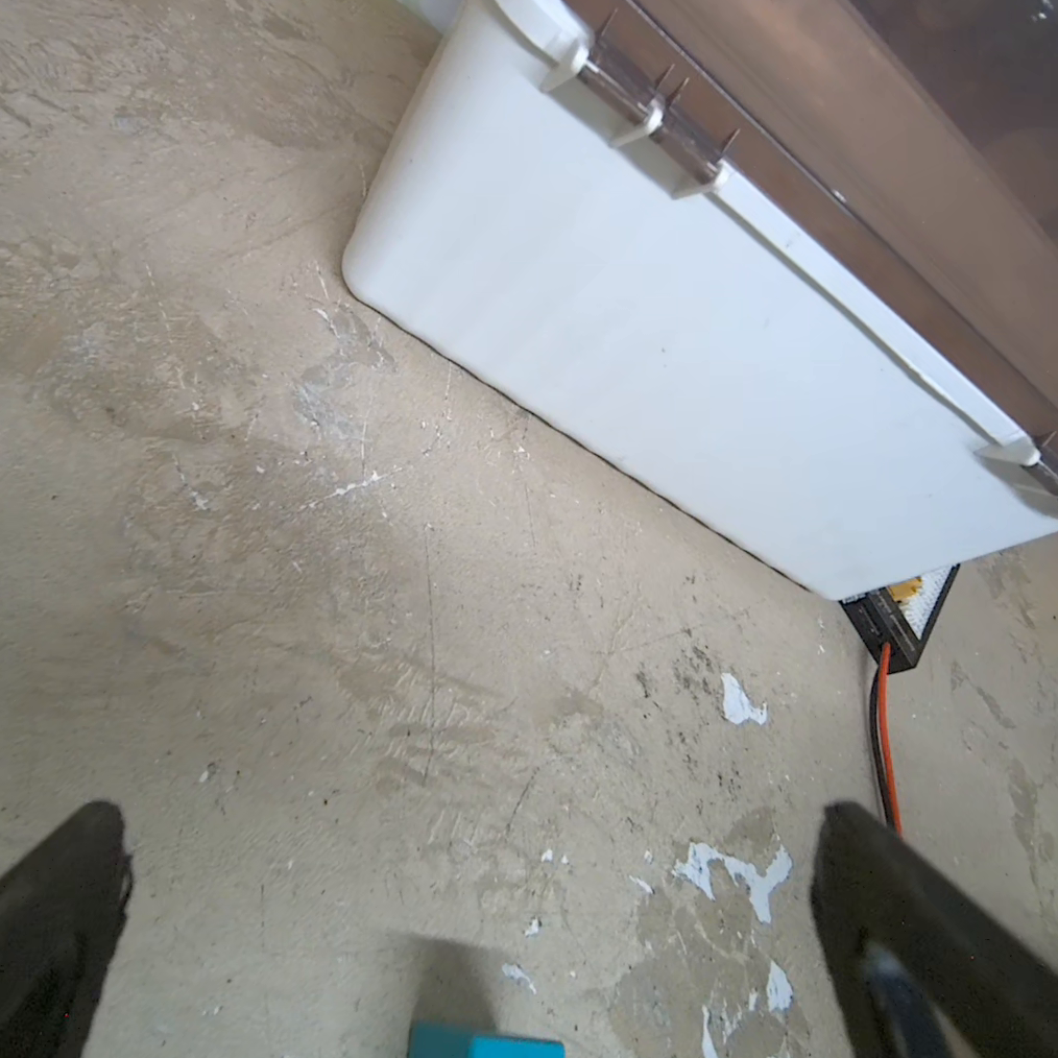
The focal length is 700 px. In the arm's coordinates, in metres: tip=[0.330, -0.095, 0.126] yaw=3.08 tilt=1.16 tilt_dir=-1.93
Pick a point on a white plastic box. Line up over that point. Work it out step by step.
White plastic box: pixel (667, 374)
Going straight down, the gripper lands at: (203, 913)
Gap right in the picture ≈ 0.122 m
Gap up in the picture ≈ 0.166 m
Picture right, in the arm's axes = (cos(yaw), sin(yaw)) = (cos(3.08), sin(3.08)) = (-0.998, 0.062)
Picture up, in the arm's axes = (-sin(yaw), cos(yaw)) = (-0.062, -0.998)
Move = gap right * picture right + gap up * picture up = 0.122 * (-0.998, 0.062) + 0.166 * (-0.062, -0.998) = (-0.132, -0.158) m
Goal = tip + move = (0.330, -0.095) + (-0.132, -0.158) = (0.198, -0.253) m
Length of the move = sqrt((-0.132)^2 + (-0.158)^2) = 0.206 m
Lined up before moving (within 0.02 m)? 0.206 >= 0.02, so no
